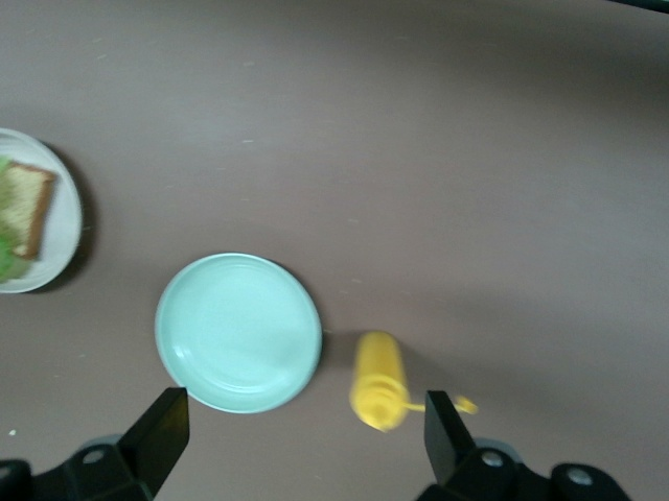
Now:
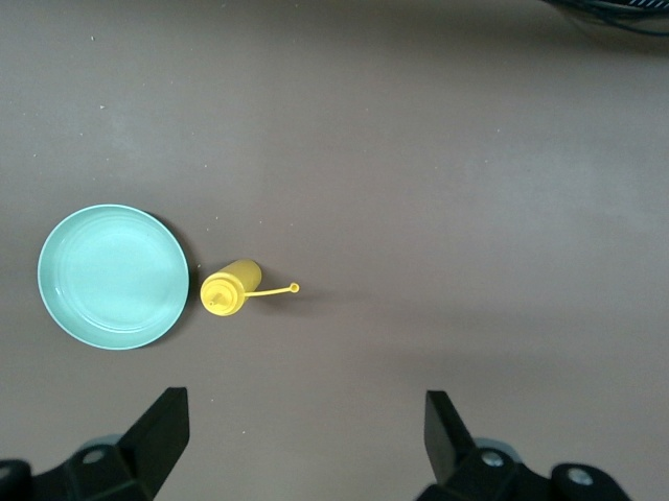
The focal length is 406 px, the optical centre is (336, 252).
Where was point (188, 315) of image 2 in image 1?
[309, 384]
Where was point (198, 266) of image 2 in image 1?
[327, 332]
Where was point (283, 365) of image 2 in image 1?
[407, 454]
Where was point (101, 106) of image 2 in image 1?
[247, 141]
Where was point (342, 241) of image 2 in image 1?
[499, 326]
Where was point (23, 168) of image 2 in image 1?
[155, 200]
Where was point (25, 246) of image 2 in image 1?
[146, 284]
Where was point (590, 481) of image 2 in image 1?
on the gripper
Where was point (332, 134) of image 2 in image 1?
[509, 200]
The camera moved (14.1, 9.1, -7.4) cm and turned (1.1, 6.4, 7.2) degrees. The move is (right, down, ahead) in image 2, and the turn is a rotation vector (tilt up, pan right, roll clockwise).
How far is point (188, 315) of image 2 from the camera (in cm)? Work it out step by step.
Match in image 1: (309, 384)
Lens distortion: small
Without the rotation = (309, 384) rotated by (-1.1, -6.4, -7.2) degrees = (280, 400)
Shift in x = 280 - 188 = 92 px
Pixels from centre = 280 - 336 = -56 px
Depth = (focal length * move right - pixels from centre * move ahead) / shift = (406 * 14.1 - (-56) * (-7.4)) / 92 = (5724.6 - 414.4) / 92 = 5310.2 / 92 = 57.7 cm
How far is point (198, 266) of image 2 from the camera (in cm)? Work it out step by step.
Match in image 1: (327, 332)
Lens distortion: small
Without the rotation = (327, 332) rotated by (-1.1, -6.4, -7.2) degrees = (292, 344)
Shift in x = 292 - 198 = 94 px
Pixels from centre = 292 - 336 = -44 px
Depth = (focal length * move right - pixels from centre * move ahead) / shift = (406 * 14.1 - (-44) * (-7.4)) / 94 = (5724.6 - 325.6) / 94 = 5399 / 94 = 57.4 cm
